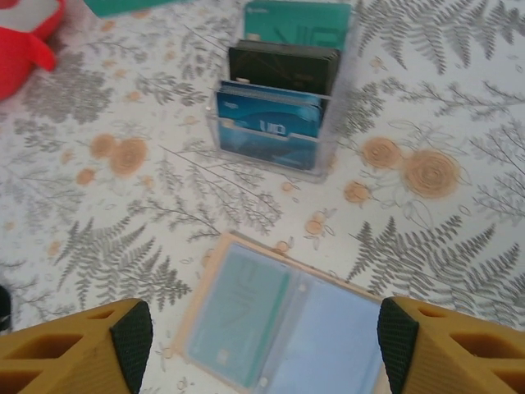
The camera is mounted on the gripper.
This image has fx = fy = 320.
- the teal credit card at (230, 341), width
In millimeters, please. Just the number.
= 59
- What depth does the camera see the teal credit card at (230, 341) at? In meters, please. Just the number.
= 0.246
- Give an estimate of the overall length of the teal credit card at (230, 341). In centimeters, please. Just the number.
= 9.5
